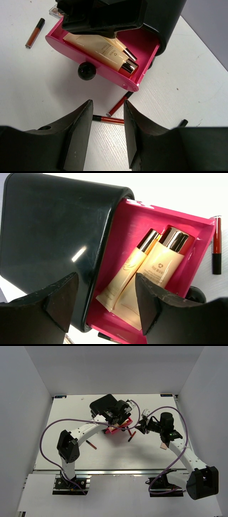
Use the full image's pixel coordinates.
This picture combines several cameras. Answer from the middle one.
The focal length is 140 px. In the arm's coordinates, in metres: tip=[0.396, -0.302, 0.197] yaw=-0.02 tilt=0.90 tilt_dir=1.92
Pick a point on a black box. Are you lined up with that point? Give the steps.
Black box: pixel (53, 226)
Spot straight below the gripper: (119, 270)
Offset right in the picture ≈ -0.071 m
Offset up in the picture ≈ 0.056 m
Picture right, in the arm's axes = (cos(yaw), sin(yaw)) = (cos(-0.02), sin(-0.02)) = (1.000, -0.020)
Picture up, in the arm's axes = (-sin(yaw), cos(yaw)) = (0.020, 1.000)
Move = offset right · picture right + offset up · picture up = -0.071 · (1.000, -0.020) + 0.056 · (0.020, 1.000) = (-0.070, 0.057) m
New position = tip + move = (0.396, -0.302) + (-0.070, 0.057) = (0.326, -0.245) m
Distance to move = √((-0.070)² + 0.057²) = 0.090 m
Lined up (within 0.02 m)? 0.090 ≥ 0.02, so no
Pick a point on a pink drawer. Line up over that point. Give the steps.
Pink drawer: pixel (199, 240)
Spot straight below the gripper: (119, 270)
Offset right in the picture ≈ 0.088 m
Offset up in the picture ≈ 0.037 m
Picture right, in the arm's axes = (cos(yaw), sin(yaw)) = (cos(-0.02), sin(-0.02)) = (1.000, -0.020)
Picture up, in the arm's axes = (-sin(yaw), cos(yaw)) = (0.020, 1.000)
Move = offset right · picture right + offset up · picture up = 0.088 · (1.000, -0.020) + 0.037 · (0.020, 1.000) = (0.089, 0.035) m
New position = tip + move = (0.396, -0.302) + (0.089, 0.035) = (0.485, -0.267) m
Distance to move = √(0.089² + 0.035²) = 0.096 m
Lined up before moving (within 0.02 m)? 0.096 ≥ 0.02, so no
